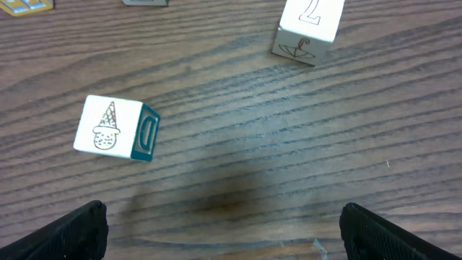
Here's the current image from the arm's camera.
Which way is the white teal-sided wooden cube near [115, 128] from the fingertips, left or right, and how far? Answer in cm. 5.7 cm to the left, roughly.
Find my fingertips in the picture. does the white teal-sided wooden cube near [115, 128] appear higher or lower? In the picture, the white teal-sided wooden cube near [115, 128] appears higher than the fingertips.
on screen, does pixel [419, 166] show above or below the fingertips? Pixel [419, 166] appears above the fingertips in the picture.
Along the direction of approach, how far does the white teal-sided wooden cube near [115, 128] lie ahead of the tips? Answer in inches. 1.4 in more.
